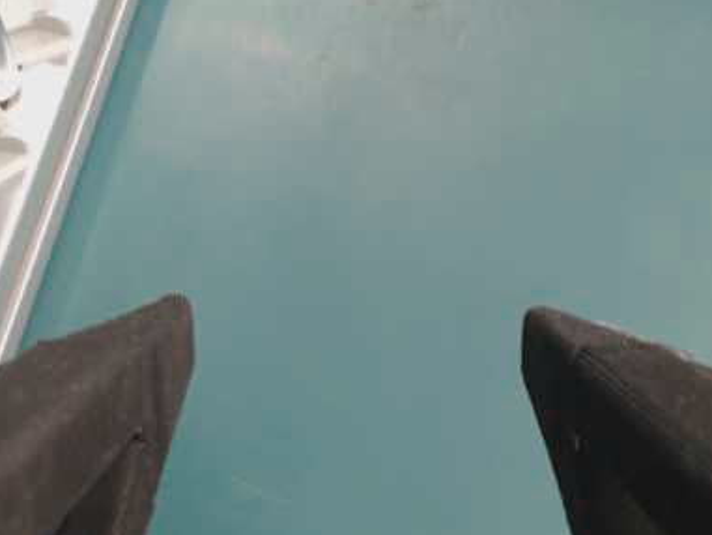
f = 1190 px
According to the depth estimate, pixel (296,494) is 0.247 m from the camera.
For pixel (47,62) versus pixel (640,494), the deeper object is pixel (47,62).
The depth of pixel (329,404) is 0.257 m.
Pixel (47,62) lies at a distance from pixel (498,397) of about 0.121 m.
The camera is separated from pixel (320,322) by 0.266 m.
